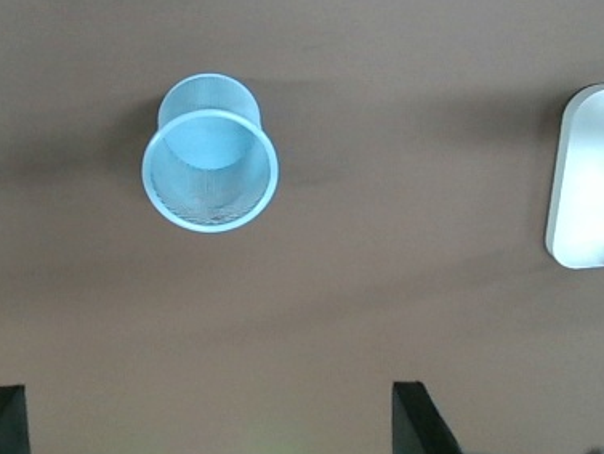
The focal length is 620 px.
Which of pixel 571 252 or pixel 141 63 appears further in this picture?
pixel 571 252

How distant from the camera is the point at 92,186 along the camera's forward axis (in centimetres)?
50.3

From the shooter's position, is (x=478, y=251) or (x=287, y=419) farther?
(x=287, y=419)

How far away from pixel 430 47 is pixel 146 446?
47.5 centimetres

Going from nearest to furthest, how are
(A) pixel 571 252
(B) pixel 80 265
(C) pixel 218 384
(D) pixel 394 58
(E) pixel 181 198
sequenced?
(E) pixel 181 198 < (D) pixel 394 58 < (B) pixel 80 265 < (A) pixel 571 252 < (C) pixel 218 384

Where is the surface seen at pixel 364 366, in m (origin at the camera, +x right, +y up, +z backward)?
(0.060, -0.135, -0.628)

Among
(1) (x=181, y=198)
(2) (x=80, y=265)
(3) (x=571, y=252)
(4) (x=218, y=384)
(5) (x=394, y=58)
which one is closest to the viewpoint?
(1) (x=181, y=198)

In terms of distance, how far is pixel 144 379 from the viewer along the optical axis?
0.603 metres

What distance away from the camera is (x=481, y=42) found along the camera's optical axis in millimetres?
490

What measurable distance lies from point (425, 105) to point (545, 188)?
5.50 inches

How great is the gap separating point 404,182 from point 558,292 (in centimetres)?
20.0

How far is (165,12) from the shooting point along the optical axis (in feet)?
1.462

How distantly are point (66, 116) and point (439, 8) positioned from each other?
0.304 meters

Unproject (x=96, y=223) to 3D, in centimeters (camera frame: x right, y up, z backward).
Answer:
(-17.5, 0.3, -51.9)

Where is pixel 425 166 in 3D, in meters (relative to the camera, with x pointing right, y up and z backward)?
(0.104, 0.052, -0.534)

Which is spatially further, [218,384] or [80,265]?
[218,384]

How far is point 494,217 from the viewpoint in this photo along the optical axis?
0.567 meters

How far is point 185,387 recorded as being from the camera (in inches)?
24.13

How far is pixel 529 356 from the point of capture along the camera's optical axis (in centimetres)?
64.9

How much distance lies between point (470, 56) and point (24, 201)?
38.3cm

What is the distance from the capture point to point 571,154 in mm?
529

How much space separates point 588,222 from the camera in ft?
1.843

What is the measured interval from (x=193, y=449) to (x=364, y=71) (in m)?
0.421
